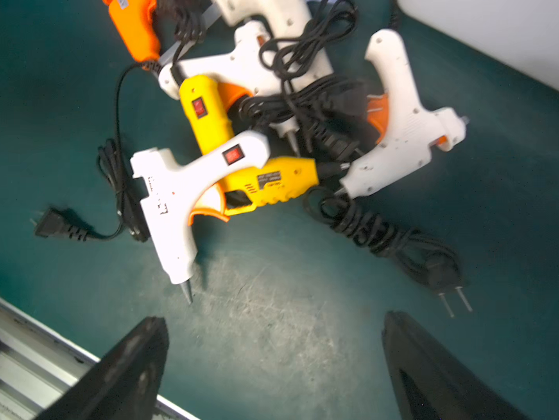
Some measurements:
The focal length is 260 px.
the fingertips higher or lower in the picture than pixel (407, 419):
Higher.
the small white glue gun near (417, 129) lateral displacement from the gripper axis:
Right by 12 centimetres.
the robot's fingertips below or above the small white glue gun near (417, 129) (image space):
Below.
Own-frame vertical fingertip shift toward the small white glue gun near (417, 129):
Up.
